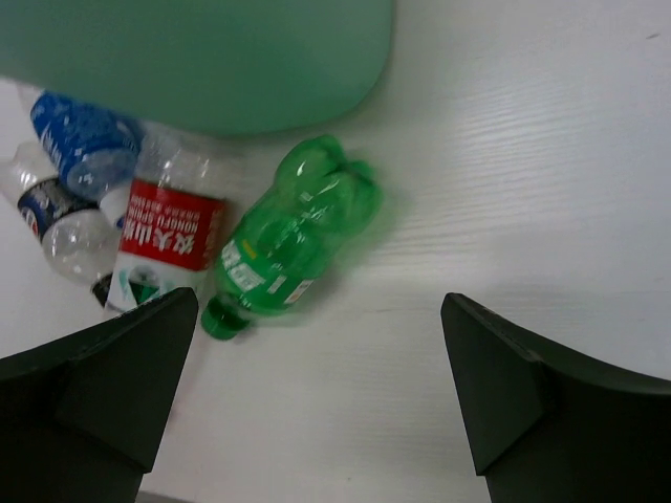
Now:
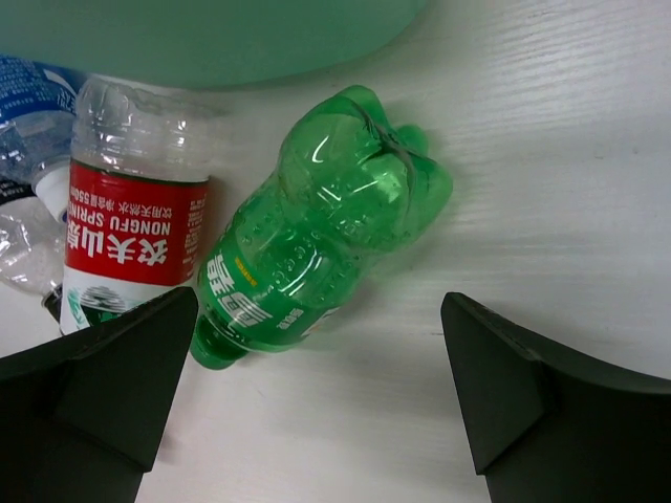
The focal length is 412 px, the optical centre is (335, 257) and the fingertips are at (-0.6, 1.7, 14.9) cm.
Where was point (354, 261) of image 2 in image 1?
[322, 240]
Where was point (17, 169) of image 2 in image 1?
[87, 189]
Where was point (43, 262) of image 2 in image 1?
[95, 258]
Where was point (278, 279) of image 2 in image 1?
[270, 253]
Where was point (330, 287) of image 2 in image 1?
[305, 260]
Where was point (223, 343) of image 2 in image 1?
[230, 314]
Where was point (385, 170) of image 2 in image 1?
[339, 179]
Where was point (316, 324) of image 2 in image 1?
[295, 292]
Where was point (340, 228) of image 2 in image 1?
[311, 215]
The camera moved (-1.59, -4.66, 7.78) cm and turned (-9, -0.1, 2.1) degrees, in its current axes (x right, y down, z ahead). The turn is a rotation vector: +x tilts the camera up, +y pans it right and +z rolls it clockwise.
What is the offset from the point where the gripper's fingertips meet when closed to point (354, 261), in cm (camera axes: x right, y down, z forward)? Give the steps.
In image 1: (322, 240)
Lens distortion: small
With the camera's turn undone = (322, 240) rotated by (9, 0.1, -2.1) degrees = (321, 175)
Shift in y = 175 - 261 = -86 px
Pixels from centre = 175 - 257 = -82 px
Depth = (focal length * move down - pixels from centre * move ahead) / shift = (412 * (-4.66) - (-82) * 7.78) / (-86) = (-1919.92 - (-637.96)) / (-86) = -1281.96 / (-86) = 14.9 cm
Right of the camera = (x - centre x) * depth / focal length = (354 - 335) * 14.9 / 412 = 0.7 cm
Down from the camera = (y - centre y) * depth / focal length = (261 - 257) * 14.9 / 412 = 0.1 cm
From the fingertips = (right, down, depth) - fingertips = (0.7, 0.1, 14.9) - (-0.6, 1.7, 14.9) = (1.3, -1.6, 0.0) cm
Between the fingers? maybe
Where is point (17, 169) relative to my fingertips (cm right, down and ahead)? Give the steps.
In image 1: (87, 189)
Lens distortion: small
With the camera's turn undone = (87, 189) rotated by (9, 0.1, -2.1) degrees = (75, 130)
Shift in x = 75 - 17 = 58 px
Pixels from centre = 75 - 335 = -260 px
Depth = (focal length * move right - pixels from centre * move ahead) / shift = (412 * (-1.59) - (-260) * 7.78) / 58 = (-655.08 - (-2022.8)) / 58 = 1367.72 / 58 = 23.6 cm
Right of the camera ≈ -18.6 cm
Down from the camera ≈ -5.1 cm
From the fingertips = (right, down, depth) - fingertips = (-18.6, -5.1, 23.6) - (-0.6, 1.7, 14.9) = (-18.0, -6.8, 8.7) cm
Between the fingers? no
